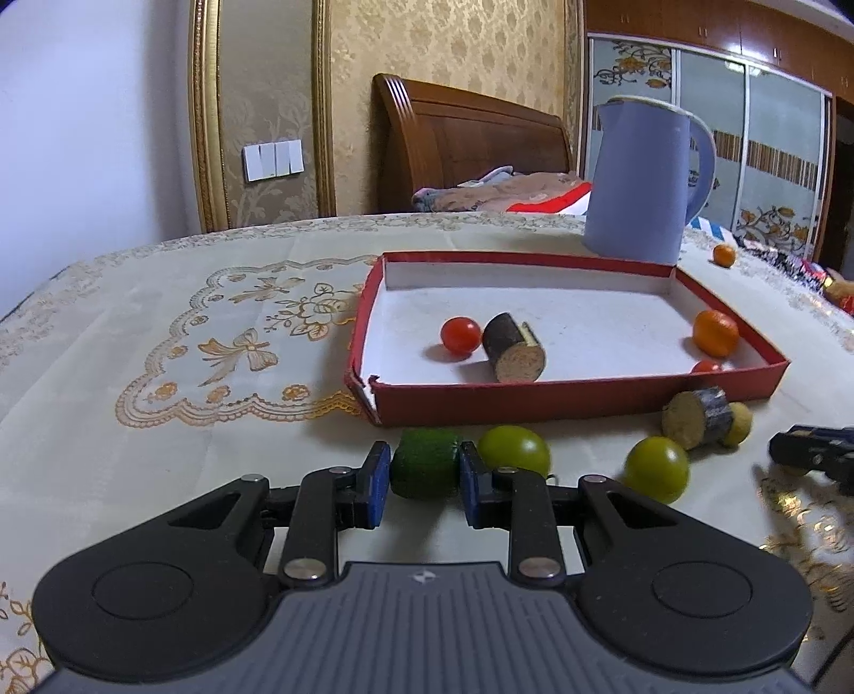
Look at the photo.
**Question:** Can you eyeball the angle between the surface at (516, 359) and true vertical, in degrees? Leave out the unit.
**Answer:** 1

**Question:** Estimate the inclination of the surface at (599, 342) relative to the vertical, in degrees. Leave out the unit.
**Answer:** 88

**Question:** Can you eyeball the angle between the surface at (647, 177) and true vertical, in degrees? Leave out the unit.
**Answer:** 6

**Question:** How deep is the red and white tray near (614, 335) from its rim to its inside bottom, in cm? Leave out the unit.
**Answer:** 3.1

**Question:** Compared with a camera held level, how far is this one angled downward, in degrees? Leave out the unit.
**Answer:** 31

